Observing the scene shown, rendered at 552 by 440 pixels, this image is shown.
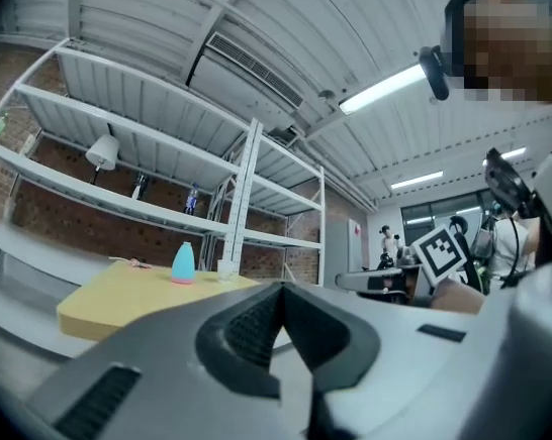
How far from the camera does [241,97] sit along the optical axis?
1.441 meters

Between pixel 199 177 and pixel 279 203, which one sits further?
pixel 279 203

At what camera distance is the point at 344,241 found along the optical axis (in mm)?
2198

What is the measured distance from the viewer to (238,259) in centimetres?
94.7

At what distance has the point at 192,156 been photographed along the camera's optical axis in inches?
35.95

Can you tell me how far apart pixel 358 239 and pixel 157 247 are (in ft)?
8.910

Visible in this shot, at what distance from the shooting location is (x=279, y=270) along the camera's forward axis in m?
1.974

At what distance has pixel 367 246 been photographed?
14.156 feet

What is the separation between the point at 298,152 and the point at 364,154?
1466 mm

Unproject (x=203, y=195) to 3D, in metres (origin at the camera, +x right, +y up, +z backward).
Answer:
(-0.737, 0.244, -1.463)

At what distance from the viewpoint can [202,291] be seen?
421 mm

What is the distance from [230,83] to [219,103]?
1.070 feet

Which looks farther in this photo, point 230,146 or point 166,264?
point 230,146

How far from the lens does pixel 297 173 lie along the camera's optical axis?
173.5 cm

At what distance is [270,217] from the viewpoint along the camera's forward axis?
199.2 cm

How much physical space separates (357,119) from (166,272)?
8.994ft

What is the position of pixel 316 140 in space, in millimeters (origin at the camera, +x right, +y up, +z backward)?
(722, 1409, -2431)

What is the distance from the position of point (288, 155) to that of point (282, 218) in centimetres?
94.2

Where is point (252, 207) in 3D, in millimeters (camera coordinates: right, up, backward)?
(-281, 147, -1778)

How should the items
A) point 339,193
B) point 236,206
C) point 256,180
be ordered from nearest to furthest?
point 236,206 → point 256,180 → point 339,193

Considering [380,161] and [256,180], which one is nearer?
[256,180]

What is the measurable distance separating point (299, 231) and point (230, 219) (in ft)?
5.129

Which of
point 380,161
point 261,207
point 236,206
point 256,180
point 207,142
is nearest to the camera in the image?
point 236,206
